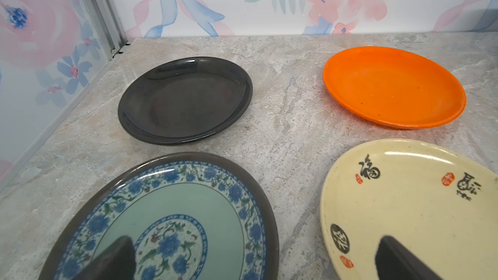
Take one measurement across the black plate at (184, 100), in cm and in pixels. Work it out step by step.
Physical size ≈ 14.7 cm
Opposite edges: (118, 116), (252, 84)
Size in the image = sqrt((252 - 118)^2 + (116 - 84)^2) = 138 px
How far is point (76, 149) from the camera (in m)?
0.260
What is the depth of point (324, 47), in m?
0.394
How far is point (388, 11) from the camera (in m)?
0.442
